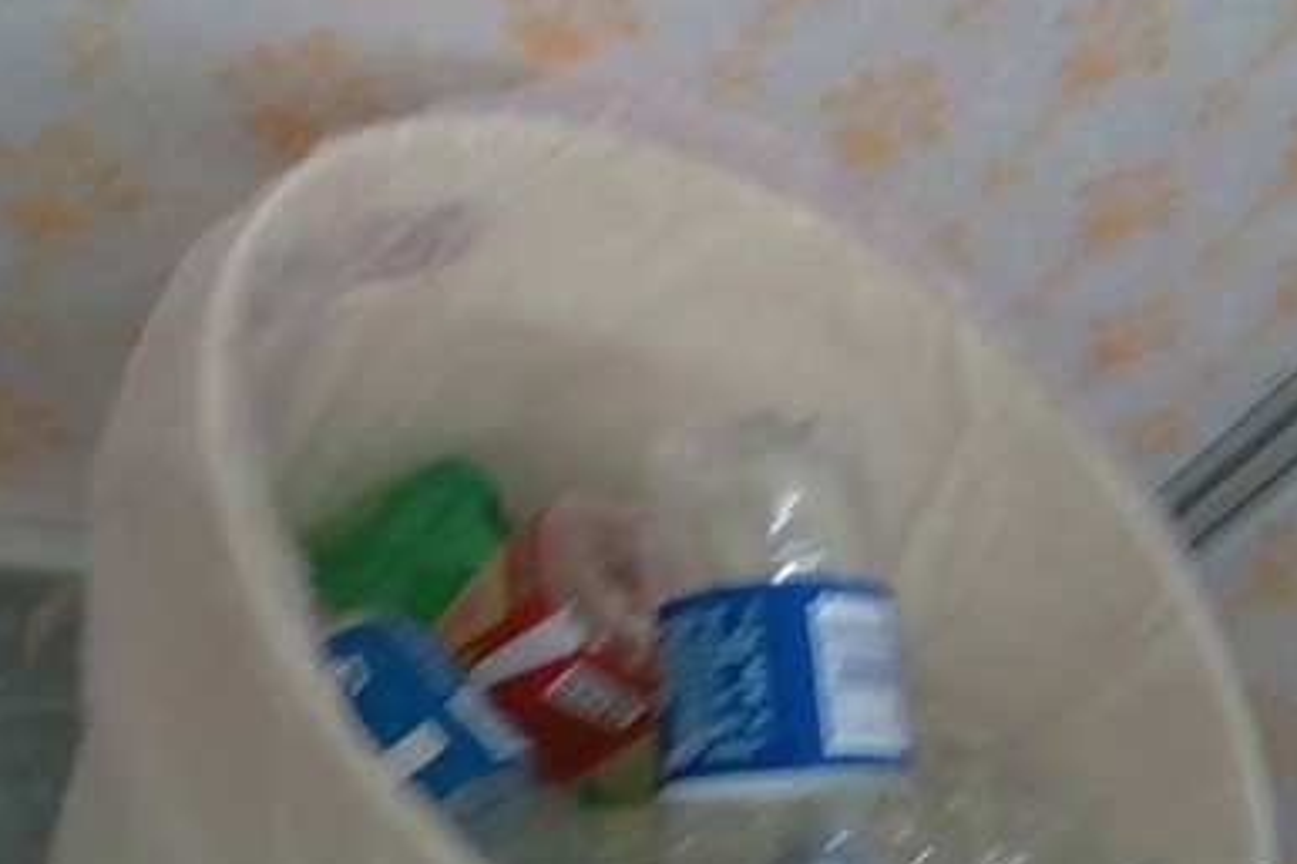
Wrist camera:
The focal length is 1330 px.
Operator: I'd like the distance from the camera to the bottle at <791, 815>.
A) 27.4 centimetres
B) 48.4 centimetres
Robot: A
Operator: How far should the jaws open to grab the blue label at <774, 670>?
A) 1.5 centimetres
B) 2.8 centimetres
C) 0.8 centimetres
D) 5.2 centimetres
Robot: D
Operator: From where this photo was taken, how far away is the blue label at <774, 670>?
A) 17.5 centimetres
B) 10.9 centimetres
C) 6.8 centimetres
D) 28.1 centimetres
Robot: D
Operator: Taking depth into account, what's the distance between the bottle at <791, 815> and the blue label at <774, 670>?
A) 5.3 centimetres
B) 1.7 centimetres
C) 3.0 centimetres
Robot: C
